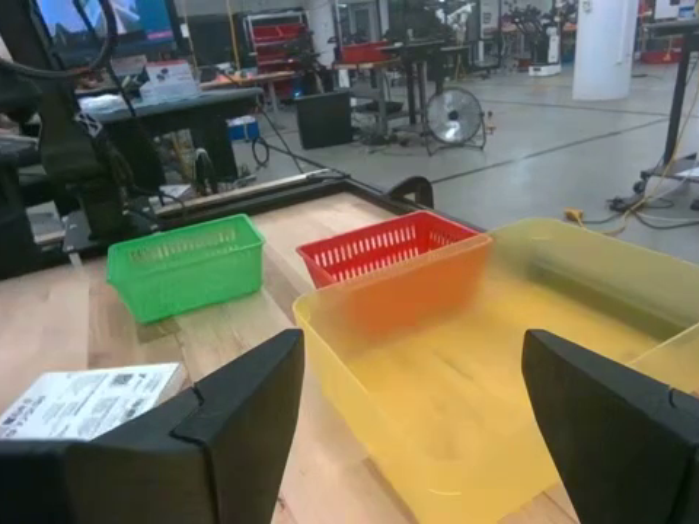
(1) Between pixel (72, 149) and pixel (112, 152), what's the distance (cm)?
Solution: About 5.4 centimeters.
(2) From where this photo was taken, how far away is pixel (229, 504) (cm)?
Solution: About 6.6 centimeters.
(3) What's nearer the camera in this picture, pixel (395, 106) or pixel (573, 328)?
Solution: Pixel (573, 328).
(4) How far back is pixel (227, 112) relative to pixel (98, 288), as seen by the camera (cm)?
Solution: About 59.8 centimeters.
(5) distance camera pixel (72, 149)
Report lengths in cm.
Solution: About 59.7 centimeters.
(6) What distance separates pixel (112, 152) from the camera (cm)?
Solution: About 64.3 centimeters.
